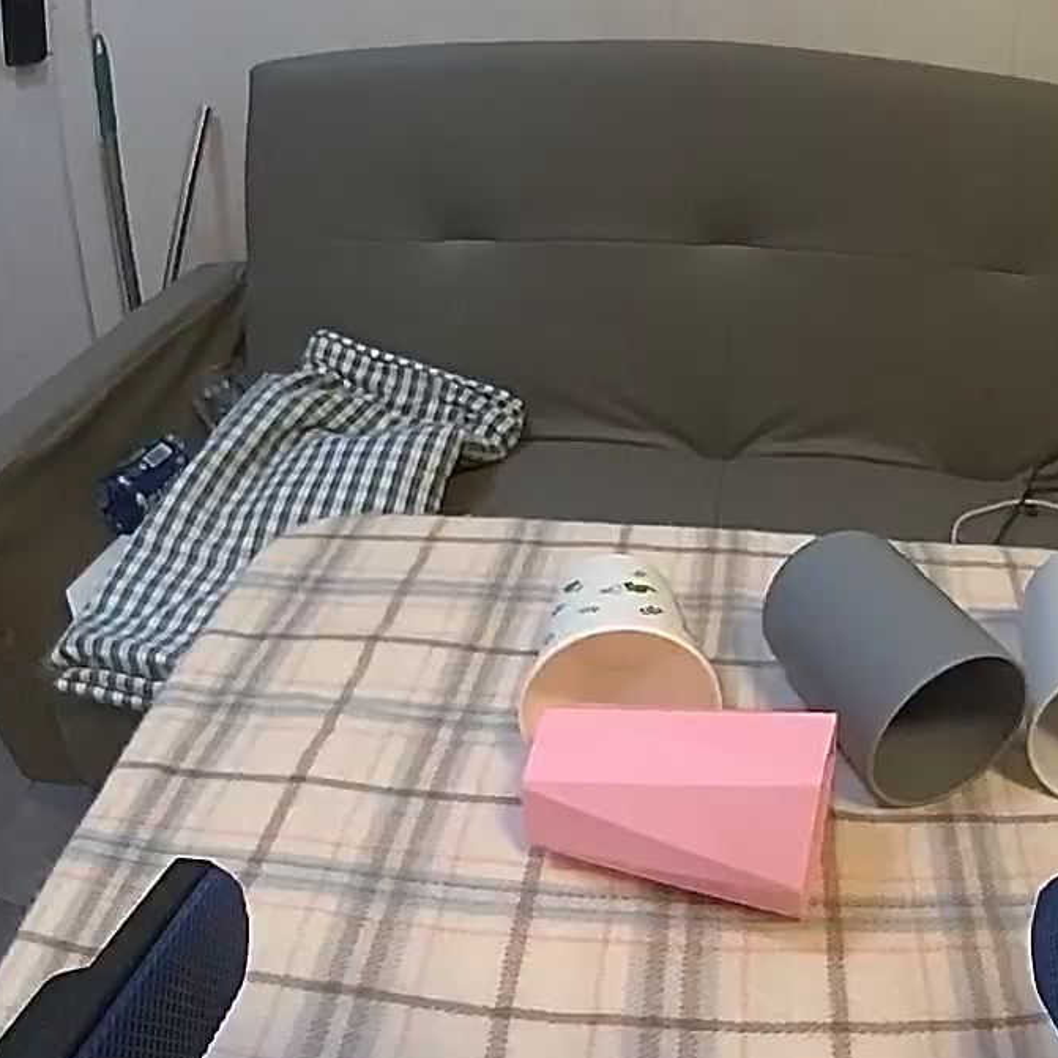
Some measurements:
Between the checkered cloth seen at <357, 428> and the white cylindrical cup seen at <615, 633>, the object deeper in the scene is the checkered cloth.
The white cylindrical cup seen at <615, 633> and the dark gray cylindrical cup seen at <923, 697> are 13.9cm apart.
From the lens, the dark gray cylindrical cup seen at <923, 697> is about 38.5cm away.
